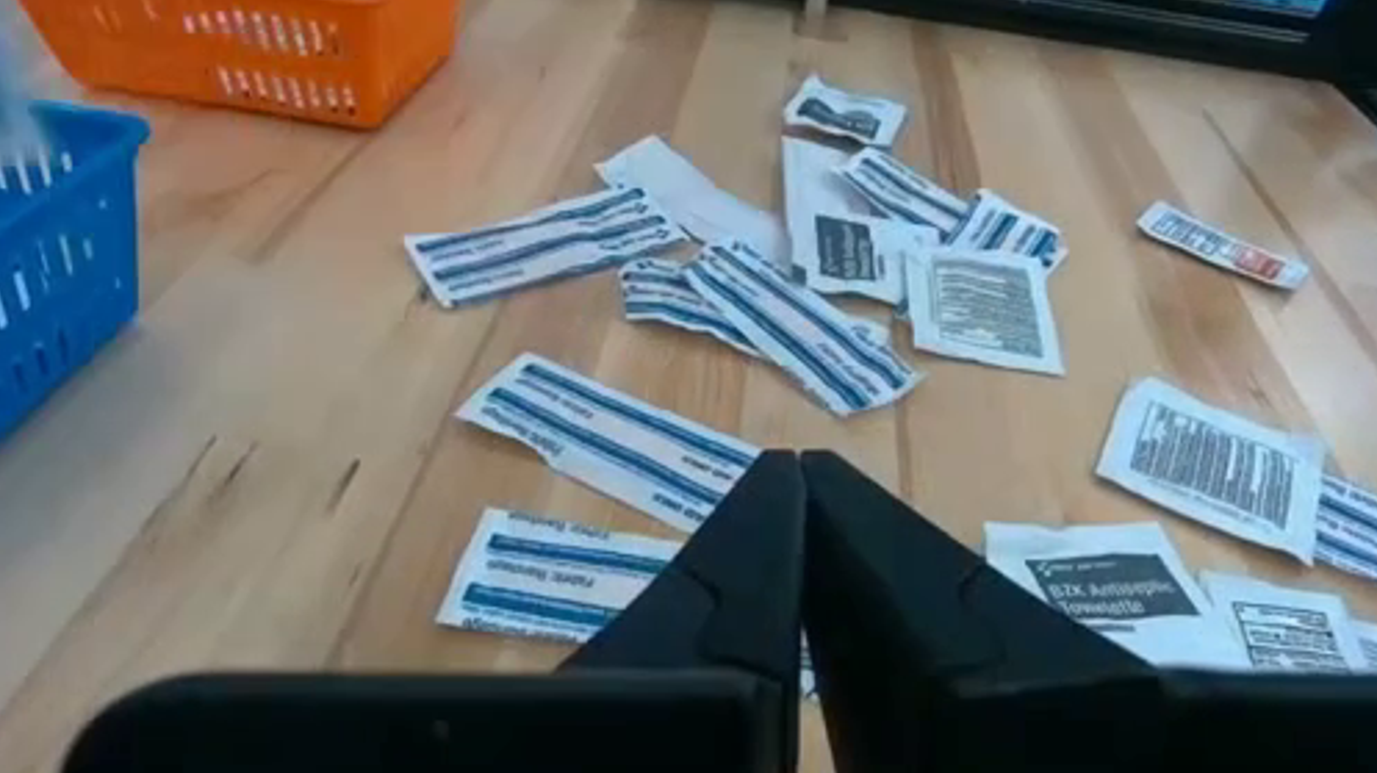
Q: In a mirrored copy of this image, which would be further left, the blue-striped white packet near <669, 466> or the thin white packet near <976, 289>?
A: the thin white packet
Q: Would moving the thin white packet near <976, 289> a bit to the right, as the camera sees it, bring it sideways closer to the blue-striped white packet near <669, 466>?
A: no
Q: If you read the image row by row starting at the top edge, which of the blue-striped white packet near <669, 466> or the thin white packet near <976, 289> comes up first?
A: the thin white packet
